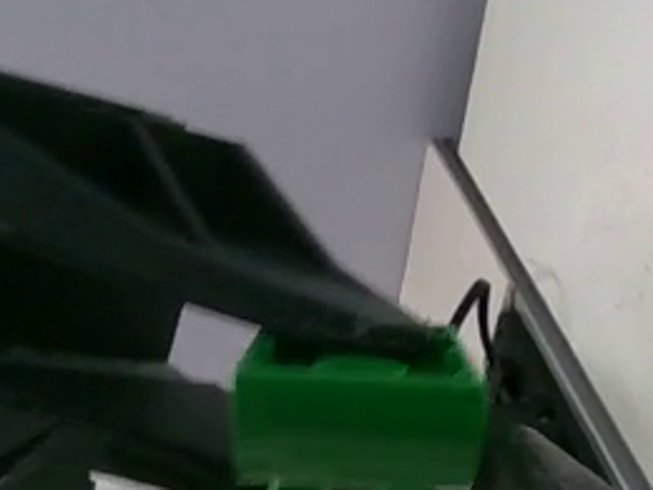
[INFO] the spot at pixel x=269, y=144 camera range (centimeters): 78
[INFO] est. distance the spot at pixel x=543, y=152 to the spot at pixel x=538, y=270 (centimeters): 7
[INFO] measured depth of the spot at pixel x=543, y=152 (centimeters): 61
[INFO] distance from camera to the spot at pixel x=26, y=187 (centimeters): 15
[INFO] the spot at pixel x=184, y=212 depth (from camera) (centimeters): 17
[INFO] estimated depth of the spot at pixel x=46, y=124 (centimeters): 18
